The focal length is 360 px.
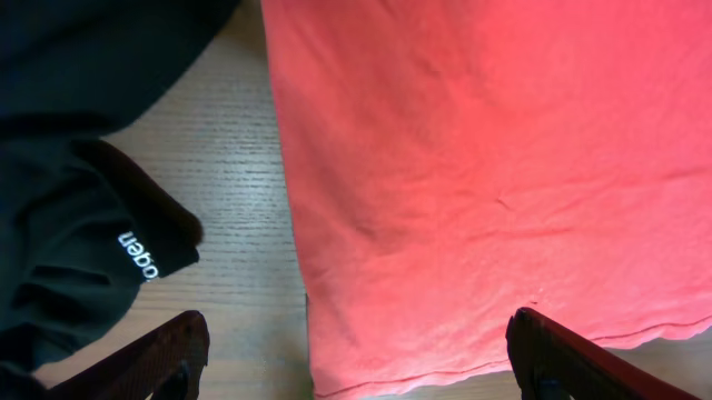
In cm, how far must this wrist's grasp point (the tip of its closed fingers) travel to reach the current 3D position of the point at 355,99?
12.9

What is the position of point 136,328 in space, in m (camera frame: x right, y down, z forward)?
(-0.147, 0.085, 0.237)

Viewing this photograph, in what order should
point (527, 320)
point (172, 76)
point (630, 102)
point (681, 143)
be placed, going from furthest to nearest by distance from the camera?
point (681, 143) > point (630, 102) > point (172, 76) > point (527, 320)

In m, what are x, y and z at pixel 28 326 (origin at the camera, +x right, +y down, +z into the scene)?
(-0.189, 0.072, 0.205)

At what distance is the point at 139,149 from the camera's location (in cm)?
18.4

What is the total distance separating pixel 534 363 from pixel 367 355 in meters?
0.22

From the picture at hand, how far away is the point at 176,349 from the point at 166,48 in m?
0.14

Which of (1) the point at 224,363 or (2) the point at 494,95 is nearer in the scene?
(2) the point at 494,95

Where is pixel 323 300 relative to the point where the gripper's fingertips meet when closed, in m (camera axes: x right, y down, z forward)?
(-0.024, 0.036, 0.157)

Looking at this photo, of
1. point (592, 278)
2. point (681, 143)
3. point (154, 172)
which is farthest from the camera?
point (592, 278)

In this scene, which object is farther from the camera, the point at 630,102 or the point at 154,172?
the point at 630,102

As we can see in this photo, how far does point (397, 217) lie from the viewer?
22.9 cm

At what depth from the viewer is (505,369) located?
0.33 metres

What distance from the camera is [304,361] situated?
0.28 meters

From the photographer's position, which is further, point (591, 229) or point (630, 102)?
point (591, 229)

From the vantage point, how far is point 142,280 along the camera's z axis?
0.19 metres

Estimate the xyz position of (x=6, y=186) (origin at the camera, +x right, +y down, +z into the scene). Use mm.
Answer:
(-159, -7, 161)

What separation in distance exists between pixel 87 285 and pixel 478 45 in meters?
0.25

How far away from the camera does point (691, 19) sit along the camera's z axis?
20.0 centimetres

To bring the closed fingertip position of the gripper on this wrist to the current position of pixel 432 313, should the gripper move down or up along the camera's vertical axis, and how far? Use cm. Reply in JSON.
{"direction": "down", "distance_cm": 5.3}

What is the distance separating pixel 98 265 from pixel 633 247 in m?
0.36

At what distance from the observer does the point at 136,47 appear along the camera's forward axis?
0.513ft

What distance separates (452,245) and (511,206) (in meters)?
0.05

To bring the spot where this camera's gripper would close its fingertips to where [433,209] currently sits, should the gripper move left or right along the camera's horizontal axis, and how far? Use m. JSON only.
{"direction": "right", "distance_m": 0.048}

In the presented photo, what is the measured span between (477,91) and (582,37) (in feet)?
0.21

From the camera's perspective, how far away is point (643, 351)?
349 millimetres

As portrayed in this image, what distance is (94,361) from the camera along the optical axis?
0.24m
